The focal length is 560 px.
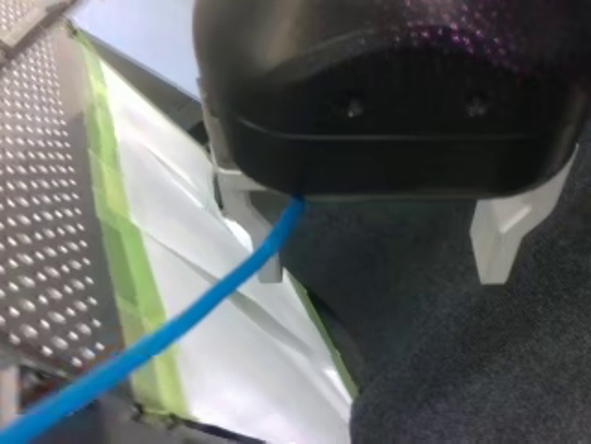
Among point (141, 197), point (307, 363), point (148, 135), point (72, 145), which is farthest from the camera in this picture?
point (148, 135)

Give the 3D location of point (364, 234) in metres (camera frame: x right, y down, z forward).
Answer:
(0.114, 0.020, 0.915)

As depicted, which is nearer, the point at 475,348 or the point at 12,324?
the point at 12,324

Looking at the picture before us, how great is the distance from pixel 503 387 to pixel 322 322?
0.37 m

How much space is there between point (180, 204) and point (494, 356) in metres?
0.42

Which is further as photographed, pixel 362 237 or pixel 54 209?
pixel 362 237

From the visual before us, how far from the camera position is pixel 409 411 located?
2.065ft

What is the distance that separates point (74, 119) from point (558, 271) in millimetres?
539

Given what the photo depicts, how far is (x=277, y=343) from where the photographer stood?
2.206 ft

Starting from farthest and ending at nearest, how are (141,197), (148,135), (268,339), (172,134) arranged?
1. (172,134)
2. (148,135)
3. (268,339)
4. (141,197)

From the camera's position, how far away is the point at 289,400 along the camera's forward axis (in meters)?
0.56

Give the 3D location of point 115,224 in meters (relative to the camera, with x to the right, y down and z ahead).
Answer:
(-0.154, 0.003, 0.497)

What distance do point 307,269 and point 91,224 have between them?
519 mm

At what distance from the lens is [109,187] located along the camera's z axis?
1.781 ft

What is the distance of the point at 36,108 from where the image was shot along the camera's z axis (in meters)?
0.53

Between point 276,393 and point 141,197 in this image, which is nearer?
point 276,393

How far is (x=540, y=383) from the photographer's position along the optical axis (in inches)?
21.78

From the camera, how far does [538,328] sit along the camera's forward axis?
0.59 m

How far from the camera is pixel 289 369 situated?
63.3cm

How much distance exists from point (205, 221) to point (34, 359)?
1.644 ft

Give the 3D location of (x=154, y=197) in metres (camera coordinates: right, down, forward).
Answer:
(-0.157, -0.027, 0.642)

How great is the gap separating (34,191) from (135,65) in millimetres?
528

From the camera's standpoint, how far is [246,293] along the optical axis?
0.65 metres
